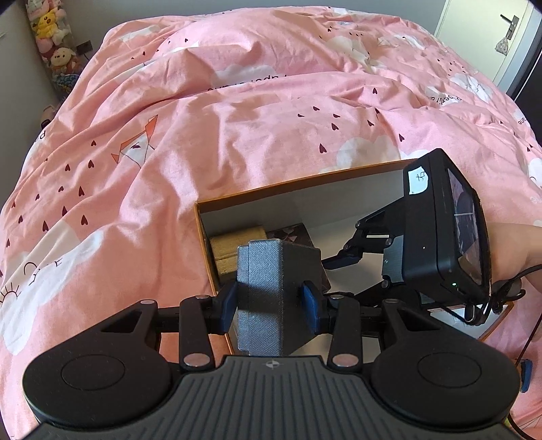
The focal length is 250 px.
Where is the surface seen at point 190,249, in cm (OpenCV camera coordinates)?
(-9.0, 2.6, 26.8)

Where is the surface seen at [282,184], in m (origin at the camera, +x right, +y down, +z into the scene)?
(0.008, -0.036, 0.218)

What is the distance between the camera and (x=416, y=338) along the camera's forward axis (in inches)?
2.48

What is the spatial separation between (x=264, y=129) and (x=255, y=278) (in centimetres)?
26.3

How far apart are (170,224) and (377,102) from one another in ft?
1.39

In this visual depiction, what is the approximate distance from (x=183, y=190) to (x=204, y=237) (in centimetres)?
10.8

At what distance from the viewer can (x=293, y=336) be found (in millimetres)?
129

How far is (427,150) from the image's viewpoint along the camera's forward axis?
353 mm

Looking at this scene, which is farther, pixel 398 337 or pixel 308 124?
pixel 308 124

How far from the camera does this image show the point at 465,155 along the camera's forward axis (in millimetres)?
313

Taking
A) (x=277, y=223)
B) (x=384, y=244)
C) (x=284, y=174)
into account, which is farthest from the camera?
(x=284, y=174)

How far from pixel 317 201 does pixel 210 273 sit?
138 millimetres

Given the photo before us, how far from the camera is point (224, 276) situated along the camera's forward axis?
23.4 cm

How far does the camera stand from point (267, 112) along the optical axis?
39.2cm

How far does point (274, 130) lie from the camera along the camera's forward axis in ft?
1.11

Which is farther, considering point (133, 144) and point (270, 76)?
point (270, 76)

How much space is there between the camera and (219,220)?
0.759 feet

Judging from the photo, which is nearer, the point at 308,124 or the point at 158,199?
the point at 158,199

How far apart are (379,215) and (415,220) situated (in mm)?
86

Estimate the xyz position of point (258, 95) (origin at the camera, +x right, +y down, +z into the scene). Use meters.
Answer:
(-0.028, -0.249, 0.437)

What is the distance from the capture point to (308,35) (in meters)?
0.46

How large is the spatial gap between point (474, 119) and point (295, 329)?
63.6cm

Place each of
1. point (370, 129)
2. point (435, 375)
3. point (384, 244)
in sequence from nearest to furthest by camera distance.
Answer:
point (435, 375), point (384, 244), point (370, 129)
